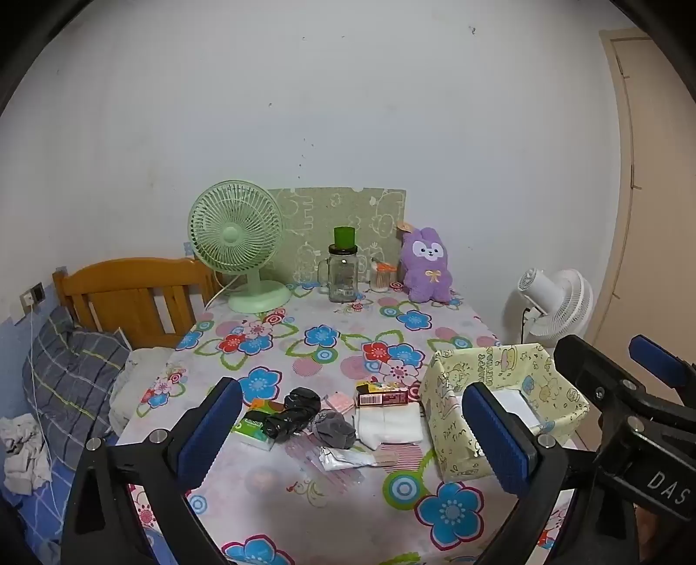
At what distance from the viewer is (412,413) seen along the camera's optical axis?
1.114 ft

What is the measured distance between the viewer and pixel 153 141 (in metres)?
0.545

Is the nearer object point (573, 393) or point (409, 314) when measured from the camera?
point (573, 393)

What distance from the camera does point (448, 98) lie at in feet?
1.891

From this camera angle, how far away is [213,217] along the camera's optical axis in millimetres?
477

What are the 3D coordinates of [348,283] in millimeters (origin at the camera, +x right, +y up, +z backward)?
(-5, 51, -666)

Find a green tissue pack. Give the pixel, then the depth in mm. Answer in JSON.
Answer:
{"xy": [252, 428], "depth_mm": 306}

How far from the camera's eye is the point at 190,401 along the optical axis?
0.363m

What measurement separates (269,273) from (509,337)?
3.138ft

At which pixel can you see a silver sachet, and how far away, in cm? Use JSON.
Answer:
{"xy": [348, 459], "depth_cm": 26.0}

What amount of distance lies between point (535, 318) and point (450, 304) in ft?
1.179

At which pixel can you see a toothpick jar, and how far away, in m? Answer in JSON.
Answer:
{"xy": [383, 278], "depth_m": 0.732}

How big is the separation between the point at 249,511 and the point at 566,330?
88.5 cm

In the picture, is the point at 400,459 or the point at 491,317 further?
the point at 491,317

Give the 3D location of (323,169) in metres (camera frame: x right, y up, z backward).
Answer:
(-0.075, 0.367, -0.665)

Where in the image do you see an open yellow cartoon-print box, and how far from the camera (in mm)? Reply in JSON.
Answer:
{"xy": [453, 417], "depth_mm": 251}

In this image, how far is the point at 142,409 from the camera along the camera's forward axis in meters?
0.324

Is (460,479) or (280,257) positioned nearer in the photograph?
(460,479)

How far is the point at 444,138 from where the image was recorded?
638mm

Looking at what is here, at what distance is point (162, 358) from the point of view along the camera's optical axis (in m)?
0.559

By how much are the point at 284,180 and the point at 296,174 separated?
38 mm

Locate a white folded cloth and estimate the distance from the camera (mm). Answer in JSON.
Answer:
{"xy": [389, 424], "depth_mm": 320}

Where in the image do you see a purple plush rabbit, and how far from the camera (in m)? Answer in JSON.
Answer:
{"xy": [424, 267], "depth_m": 0.680}
